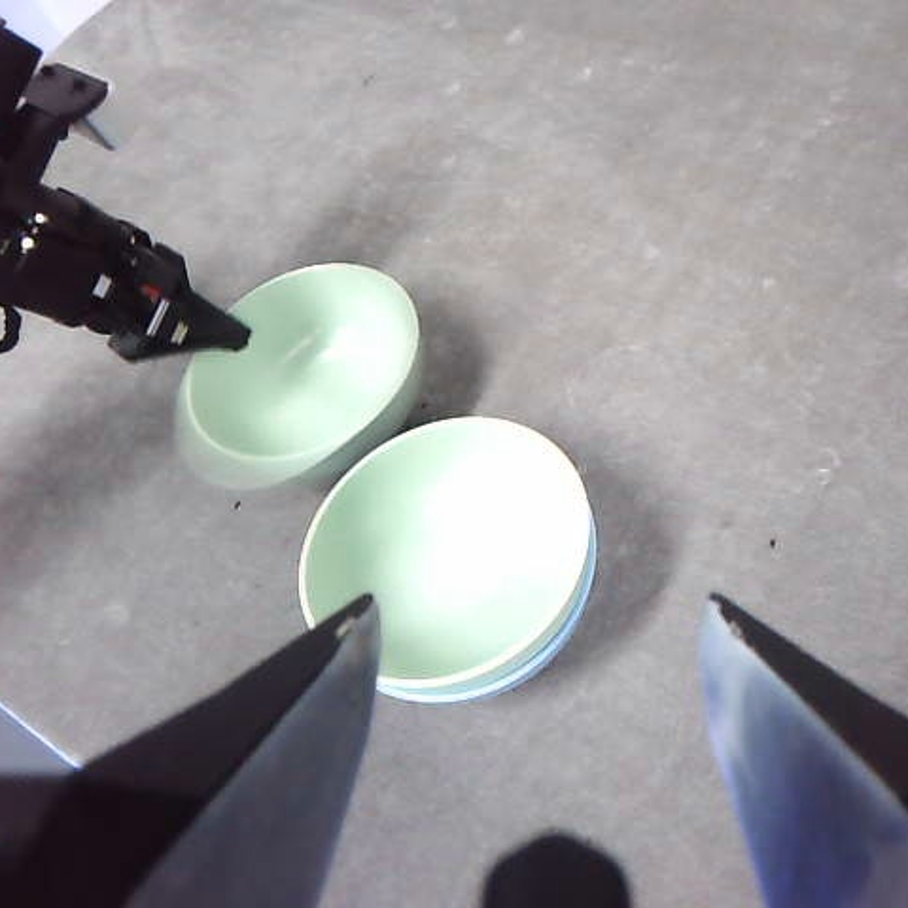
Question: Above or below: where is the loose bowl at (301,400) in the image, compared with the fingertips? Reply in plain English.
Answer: The loose bowl at (301,400) appears above the fingertips in the image.

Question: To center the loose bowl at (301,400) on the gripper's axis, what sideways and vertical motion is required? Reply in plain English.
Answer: It's 14.8 cm left and 8.9 cm down.

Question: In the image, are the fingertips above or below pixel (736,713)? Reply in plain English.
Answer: The fingertips appear above pixel (736,713) in the image.

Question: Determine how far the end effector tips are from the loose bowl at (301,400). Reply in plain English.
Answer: approx 42.4 cm

